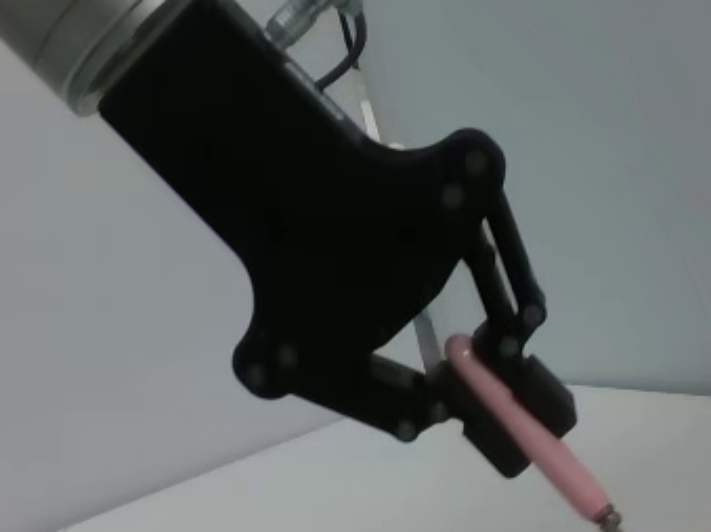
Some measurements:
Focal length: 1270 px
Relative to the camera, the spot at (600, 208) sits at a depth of 34.5 inches.
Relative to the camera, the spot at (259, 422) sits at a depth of 39.8 inches.
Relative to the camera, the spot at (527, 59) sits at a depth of 35.5 inches.
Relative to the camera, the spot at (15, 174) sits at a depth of 36.5 inches.
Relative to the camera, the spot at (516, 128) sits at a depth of 36.7 inches.
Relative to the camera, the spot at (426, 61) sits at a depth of 39.7 inches.
